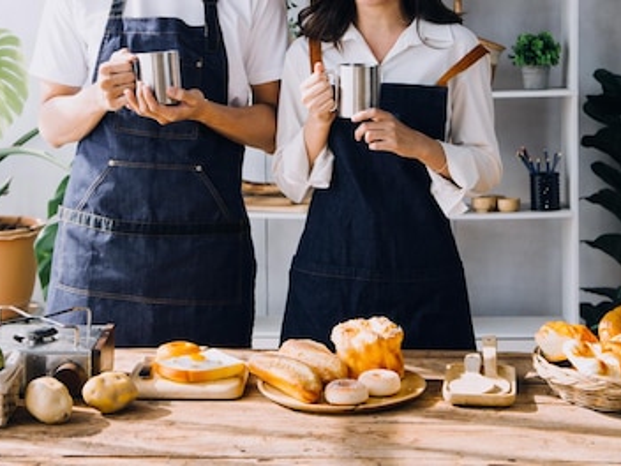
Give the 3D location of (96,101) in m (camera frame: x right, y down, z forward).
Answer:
(-0.45, -0.28, 2.53)

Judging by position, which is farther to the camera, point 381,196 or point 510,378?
point 381,196

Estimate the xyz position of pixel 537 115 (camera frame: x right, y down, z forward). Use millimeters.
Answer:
(859, -445, 4635)

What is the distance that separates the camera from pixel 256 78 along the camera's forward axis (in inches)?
107

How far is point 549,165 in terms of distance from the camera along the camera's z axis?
4.60 m

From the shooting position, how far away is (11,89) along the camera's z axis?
173 inches

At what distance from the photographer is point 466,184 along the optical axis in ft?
8.39

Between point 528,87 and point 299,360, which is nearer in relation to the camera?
point 299,360

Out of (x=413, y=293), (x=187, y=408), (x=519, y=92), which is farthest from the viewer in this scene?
(x=519, y=92)

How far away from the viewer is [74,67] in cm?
268

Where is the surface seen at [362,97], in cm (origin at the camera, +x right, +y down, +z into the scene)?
(10, -25, 225)

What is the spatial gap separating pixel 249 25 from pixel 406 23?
0.35 metres

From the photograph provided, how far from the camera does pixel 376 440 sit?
5.94 ft

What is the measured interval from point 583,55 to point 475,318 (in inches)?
42.4

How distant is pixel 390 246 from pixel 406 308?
0.14 metres

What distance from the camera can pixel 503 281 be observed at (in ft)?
15.6

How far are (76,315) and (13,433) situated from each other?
2.54ft

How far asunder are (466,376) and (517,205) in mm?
2347

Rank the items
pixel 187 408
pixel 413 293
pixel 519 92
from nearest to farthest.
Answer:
pixel 187 408 < pixel 413 293 < pixel 519 92

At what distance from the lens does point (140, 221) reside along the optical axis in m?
2.62

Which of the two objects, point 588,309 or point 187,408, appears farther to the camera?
point 588,309

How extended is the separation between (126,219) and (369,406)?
91cm

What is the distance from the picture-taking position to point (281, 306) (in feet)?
15.7
